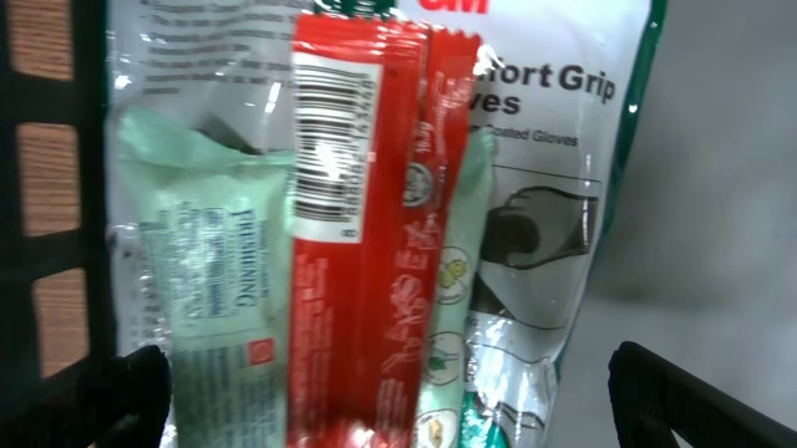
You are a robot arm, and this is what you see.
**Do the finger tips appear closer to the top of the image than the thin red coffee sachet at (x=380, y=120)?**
No.

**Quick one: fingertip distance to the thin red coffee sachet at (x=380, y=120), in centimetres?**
5.8 centimetres.

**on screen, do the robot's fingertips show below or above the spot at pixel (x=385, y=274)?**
Below.

